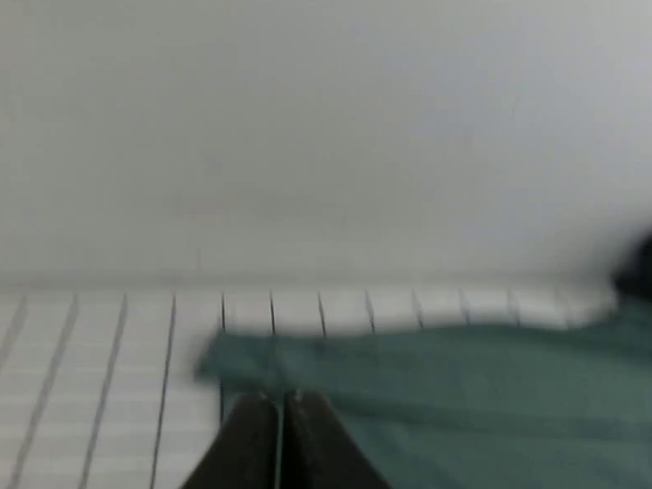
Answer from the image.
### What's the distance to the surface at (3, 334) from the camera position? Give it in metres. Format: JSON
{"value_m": 0.571}

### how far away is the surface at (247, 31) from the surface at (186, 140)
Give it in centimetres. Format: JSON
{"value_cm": 9.4}

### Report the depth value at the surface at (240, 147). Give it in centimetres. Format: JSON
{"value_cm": 55.6}

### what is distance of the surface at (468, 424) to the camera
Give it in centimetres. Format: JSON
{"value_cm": 49.0}

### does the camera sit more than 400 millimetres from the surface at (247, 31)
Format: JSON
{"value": true}

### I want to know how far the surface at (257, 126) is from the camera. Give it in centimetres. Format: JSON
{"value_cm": 54.7}

